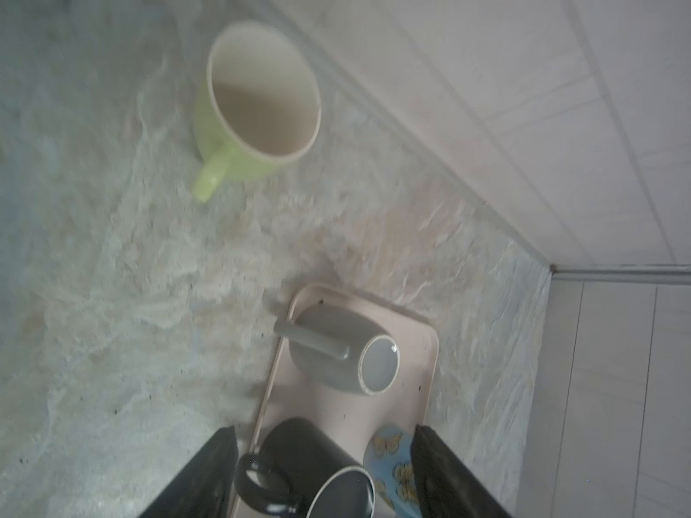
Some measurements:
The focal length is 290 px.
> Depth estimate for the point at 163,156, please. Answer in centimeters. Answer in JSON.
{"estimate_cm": 25}
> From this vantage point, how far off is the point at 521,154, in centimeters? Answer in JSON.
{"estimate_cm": 46}
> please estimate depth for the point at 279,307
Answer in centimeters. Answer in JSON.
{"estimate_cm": 31}
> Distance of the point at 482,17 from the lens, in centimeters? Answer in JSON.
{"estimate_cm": 31}
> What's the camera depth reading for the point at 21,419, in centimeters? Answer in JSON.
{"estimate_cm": 19}
